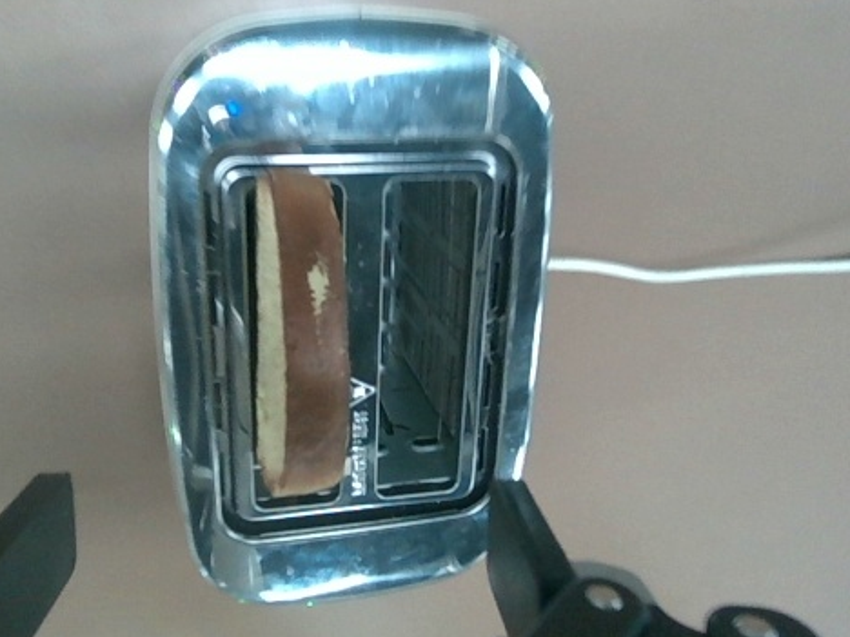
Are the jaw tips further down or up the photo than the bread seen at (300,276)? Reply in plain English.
In the photo, the jaw tips appear further down.
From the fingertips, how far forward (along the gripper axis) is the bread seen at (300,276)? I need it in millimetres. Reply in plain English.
Ignoring sideways offset, the bread seen at (300,276) is ahead of the fingertips along the tool axis by 42 mm.
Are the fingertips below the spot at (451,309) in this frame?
Yes.
